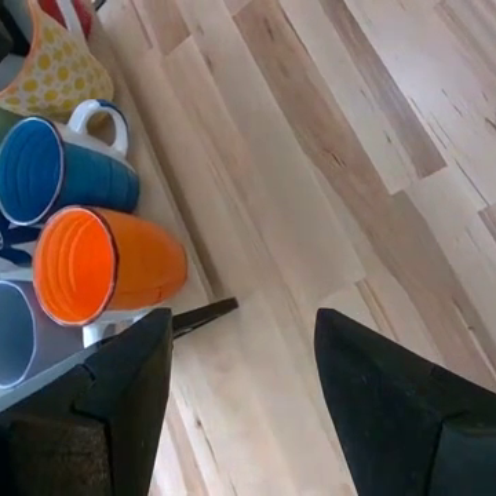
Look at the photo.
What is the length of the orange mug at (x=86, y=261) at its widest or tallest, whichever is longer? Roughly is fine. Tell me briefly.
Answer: close to 120 millimeters
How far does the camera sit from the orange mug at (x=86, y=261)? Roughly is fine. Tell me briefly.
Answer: I'd estimate 365 millimeters.
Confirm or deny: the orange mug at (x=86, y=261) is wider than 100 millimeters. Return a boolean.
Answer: false
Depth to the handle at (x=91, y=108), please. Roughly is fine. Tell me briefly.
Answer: About 351 millimeters.
